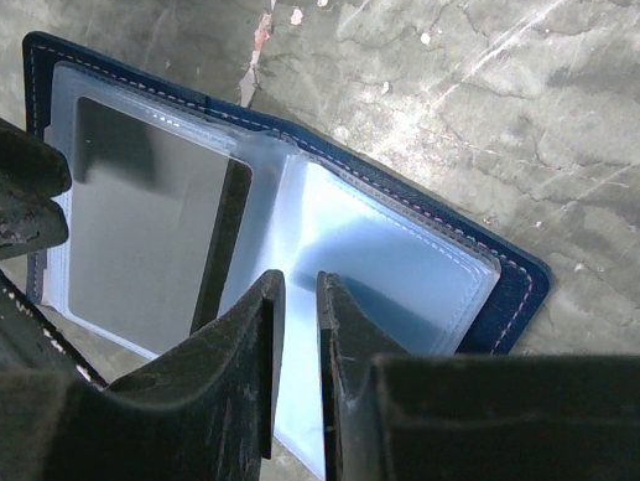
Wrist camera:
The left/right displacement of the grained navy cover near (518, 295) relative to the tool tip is 51 mm right.
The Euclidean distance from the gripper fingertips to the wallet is 36 mm.
